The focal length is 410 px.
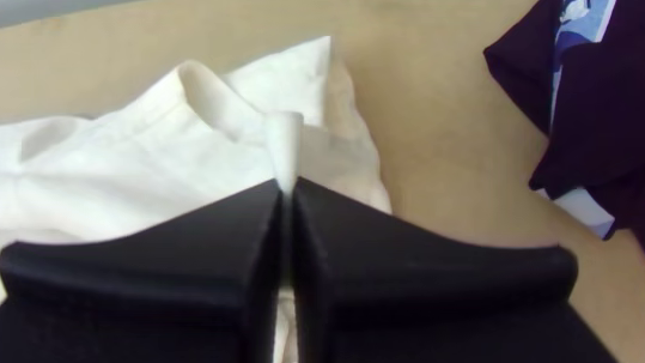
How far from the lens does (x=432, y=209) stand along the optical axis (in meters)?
0.23

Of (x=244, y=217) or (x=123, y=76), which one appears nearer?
(x=244, y=217)

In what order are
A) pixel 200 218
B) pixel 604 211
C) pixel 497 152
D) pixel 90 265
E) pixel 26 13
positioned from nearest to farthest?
pixel 90 265, pixel 200 218, pixel 604 211, pixel 497 152, pixel 26 13

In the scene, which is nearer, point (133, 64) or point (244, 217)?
point (244, 217)

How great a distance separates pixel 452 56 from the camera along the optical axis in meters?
0.27

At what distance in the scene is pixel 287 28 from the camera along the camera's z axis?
0.28 meters

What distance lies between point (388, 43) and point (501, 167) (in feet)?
0.38

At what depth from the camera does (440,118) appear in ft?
0.82

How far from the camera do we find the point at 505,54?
23.9 centimetres

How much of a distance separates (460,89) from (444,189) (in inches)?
2.79

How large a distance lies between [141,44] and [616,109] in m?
0.32

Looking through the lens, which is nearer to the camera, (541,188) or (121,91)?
(541,188)

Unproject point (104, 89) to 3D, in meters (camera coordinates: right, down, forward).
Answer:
(-0.161, -0.062, 0.269)

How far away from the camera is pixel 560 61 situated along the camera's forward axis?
0.20m

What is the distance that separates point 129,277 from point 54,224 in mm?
218

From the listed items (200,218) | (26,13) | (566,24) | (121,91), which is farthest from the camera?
(26,13)

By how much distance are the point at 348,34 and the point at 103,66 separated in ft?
0.62

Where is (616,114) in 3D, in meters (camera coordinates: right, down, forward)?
(0.138, -0.021, 0.155)

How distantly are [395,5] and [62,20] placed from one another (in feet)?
0.97

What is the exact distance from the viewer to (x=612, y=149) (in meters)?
0.15

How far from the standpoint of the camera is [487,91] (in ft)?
0.83

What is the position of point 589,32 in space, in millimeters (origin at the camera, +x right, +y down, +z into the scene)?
(151, -71, 183)

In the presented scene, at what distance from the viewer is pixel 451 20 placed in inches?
10.87
